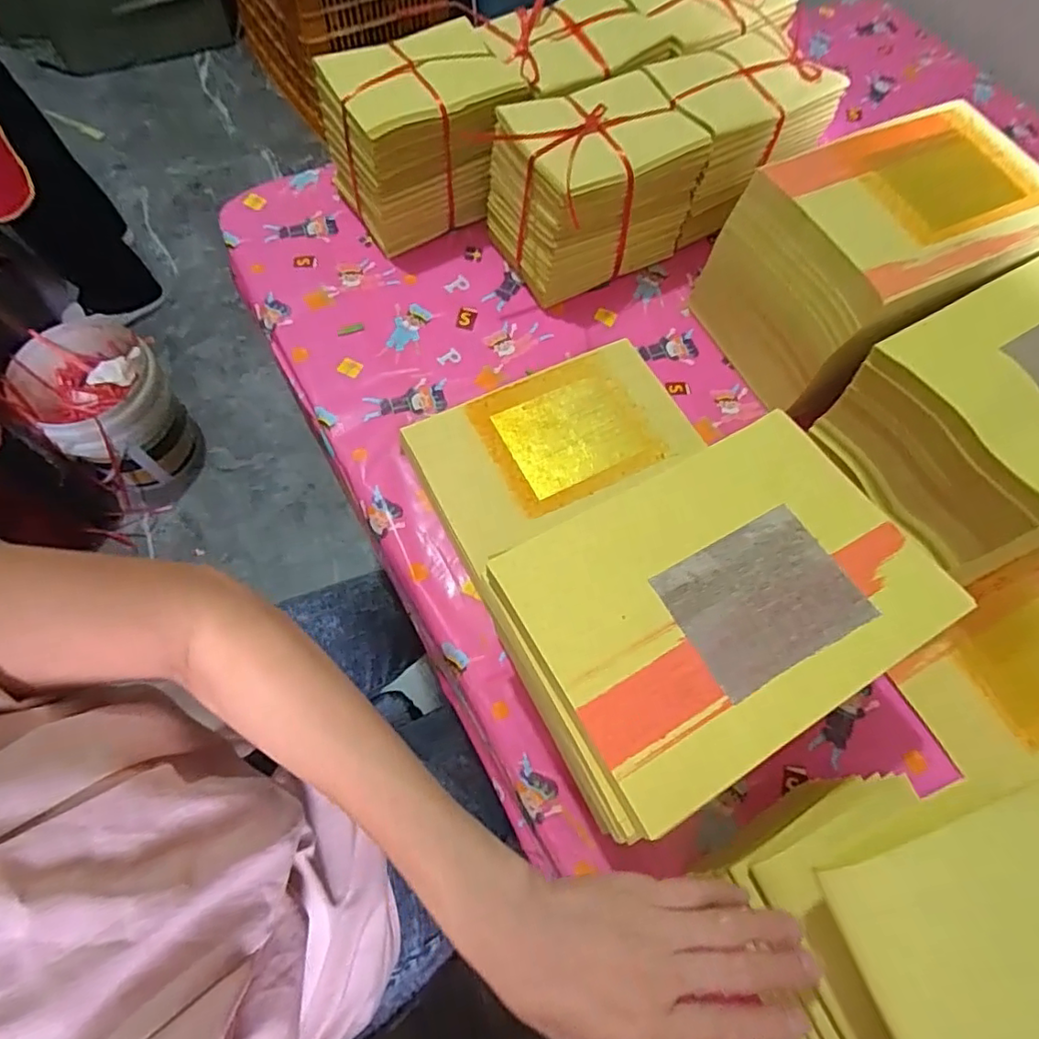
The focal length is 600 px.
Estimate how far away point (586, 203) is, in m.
0.526
